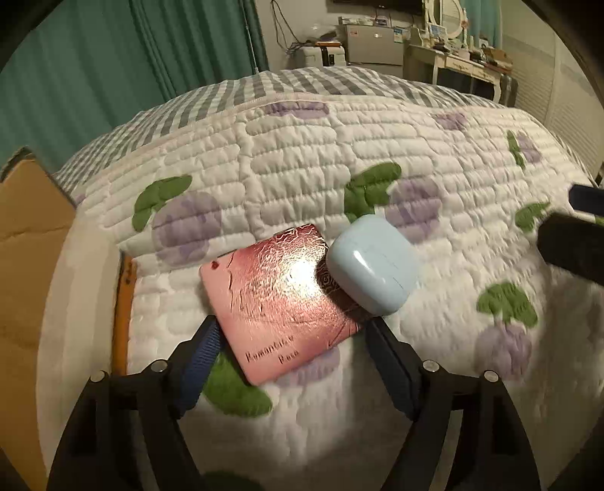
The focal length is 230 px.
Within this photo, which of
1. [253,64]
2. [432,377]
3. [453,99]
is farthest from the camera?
[253,64]

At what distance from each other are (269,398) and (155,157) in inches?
6.77

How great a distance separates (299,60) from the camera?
1.12 metres

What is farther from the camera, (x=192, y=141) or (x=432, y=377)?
(x=192, y=141)

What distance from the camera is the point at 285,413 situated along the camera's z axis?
0.09 m

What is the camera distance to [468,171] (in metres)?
0.13

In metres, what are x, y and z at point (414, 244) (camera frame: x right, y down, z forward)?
(0.076, -0.009, 0.131)

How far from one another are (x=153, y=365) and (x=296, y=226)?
9.9 centimetres

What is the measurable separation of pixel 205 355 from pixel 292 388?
1.60 inches

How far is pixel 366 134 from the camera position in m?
0.13

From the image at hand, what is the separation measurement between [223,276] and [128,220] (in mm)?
88

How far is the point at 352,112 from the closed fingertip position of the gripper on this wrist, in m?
0.14

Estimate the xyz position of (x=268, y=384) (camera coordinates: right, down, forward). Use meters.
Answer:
(-0.011, 0.057, 0.095)

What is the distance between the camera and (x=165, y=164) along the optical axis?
0.13 metres

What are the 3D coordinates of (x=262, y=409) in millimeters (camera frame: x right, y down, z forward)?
(-14, 68, 88)

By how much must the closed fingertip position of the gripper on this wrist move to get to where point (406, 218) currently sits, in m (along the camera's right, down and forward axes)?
(0.071, -0.060, 0.002)

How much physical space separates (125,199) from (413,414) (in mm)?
204

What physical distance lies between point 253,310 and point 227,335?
1.7 cm

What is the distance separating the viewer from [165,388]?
2.47 inches

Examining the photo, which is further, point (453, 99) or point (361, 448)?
point (453, 99)

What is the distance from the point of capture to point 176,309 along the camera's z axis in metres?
0.12

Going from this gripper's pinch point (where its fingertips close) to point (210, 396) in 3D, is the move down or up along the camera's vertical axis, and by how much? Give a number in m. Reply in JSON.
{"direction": "down", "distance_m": 0.031}

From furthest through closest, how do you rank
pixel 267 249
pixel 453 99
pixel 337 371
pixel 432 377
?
pixel 453 99 → pixel 267 249 → pixel 337 371 → pixel 432 377

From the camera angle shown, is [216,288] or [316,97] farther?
[316,97]

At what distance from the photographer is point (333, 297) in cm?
10.8

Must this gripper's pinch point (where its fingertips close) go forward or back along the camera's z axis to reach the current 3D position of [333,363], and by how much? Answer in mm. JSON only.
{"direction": "back", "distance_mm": 33}

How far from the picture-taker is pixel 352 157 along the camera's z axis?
0.13m
